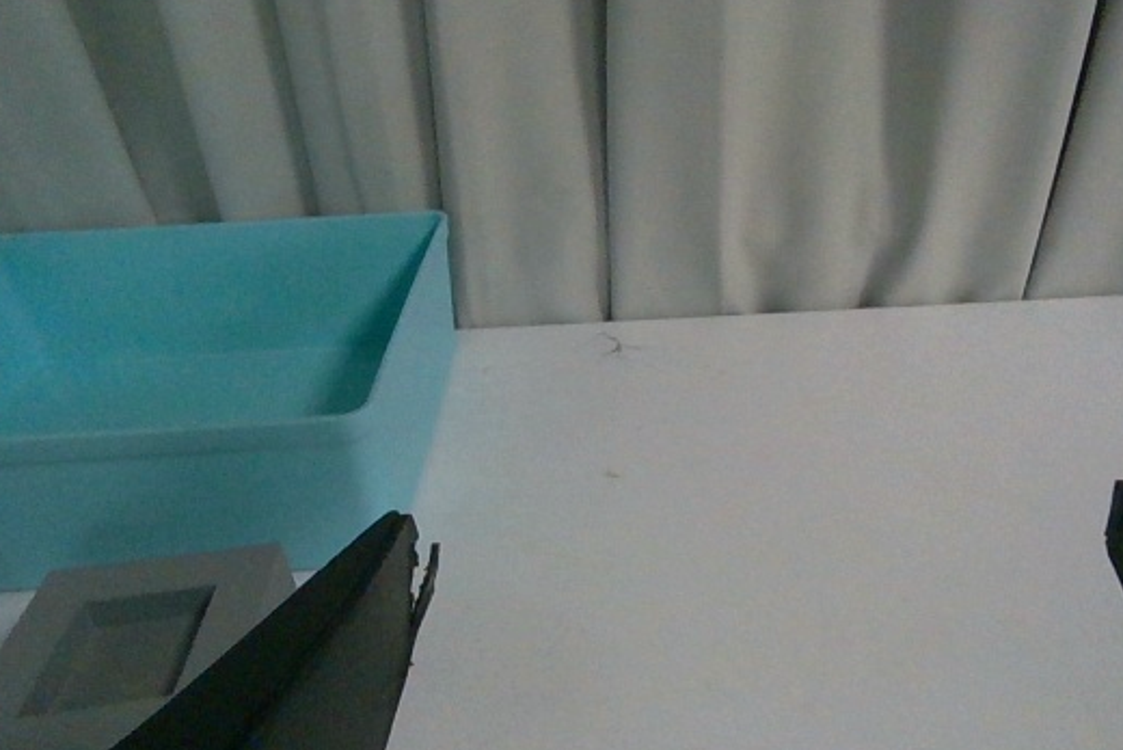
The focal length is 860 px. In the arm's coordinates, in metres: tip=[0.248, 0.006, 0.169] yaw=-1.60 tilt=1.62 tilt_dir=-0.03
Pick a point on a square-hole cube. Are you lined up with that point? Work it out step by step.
Square-hole cube: at (119, 651)
Spot straight below the gripper: below the image
Offset right in the image ≈ -0.224 m
Offset up in the image ≈ 0.156 m
Image right, in the arm's axes = (cos(yaw), sin(yaw)) = (cos(-1.60), sin(-1.60)) = (-0.029, -1.000)
Image up, in the arm's axes = (-sin(yaw), cos(yaw)) = (1.000, -0.029)
Move = offset right · image right + offset up · image up = -0.224 · (-0.029, -1.000) + 0.156 · (1.000, -0.029) = (0.162, 0.219) m
Target = tip + move = (0.248, 0.006) + (0.162, 0.219) = (0.410, 0.225) m
Distance to move = √(0.162² + 0.219²) = 0.272 m
Lined up (within 0.02 m)? 0.272 ≥ 0.02, so no
